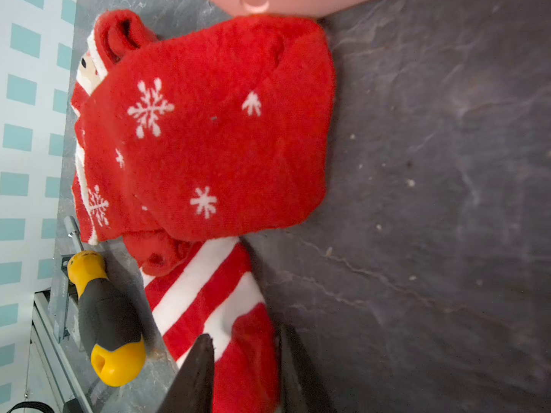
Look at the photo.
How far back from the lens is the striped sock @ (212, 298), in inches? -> The striped sock @ (212, 298) is at a depth of 4.0 in.
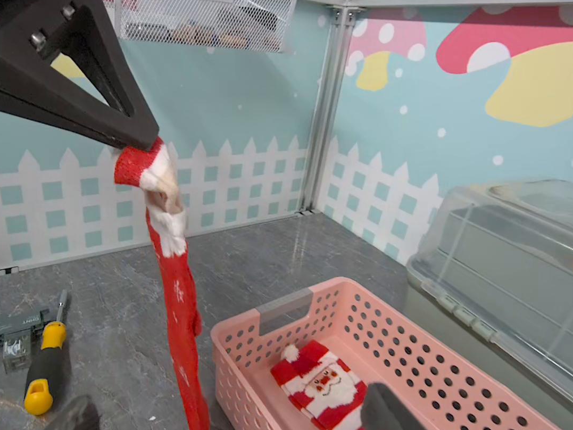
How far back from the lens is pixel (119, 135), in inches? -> Pixel (119, 135) is at a depth of 6.4 in.
